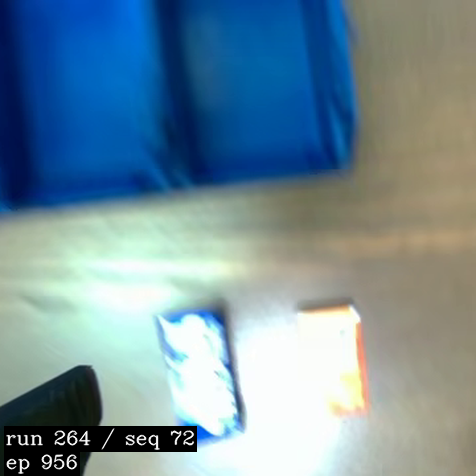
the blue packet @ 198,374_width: 4.3 cm
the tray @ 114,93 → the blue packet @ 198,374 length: 18.5 cm
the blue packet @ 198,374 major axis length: 8.5 cm
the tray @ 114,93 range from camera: 26.9 cm
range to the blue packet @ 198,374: 26.9 cm
